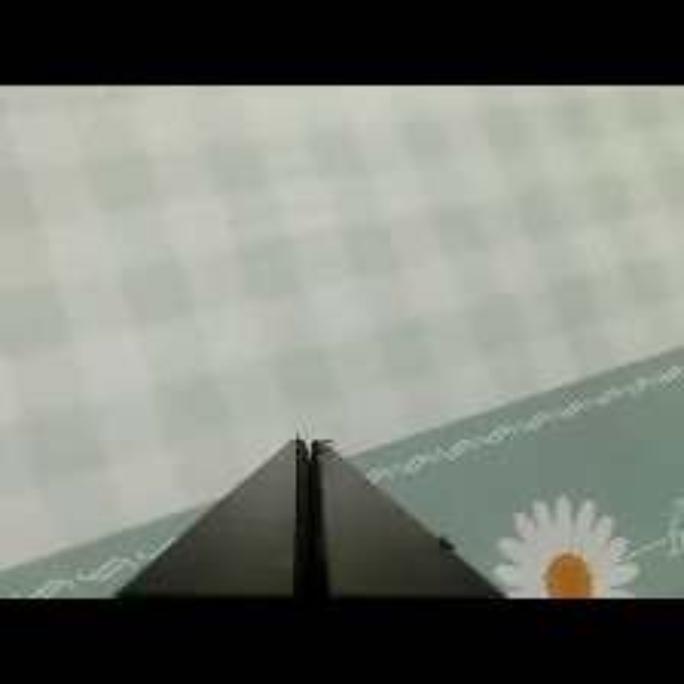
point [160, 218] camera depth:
47.1 cm
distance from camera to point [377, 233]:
52.0 cm
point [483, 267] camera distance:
54.4 cm
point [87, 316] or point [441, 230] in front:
point [87, 316]
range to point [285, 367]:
47.7 cm
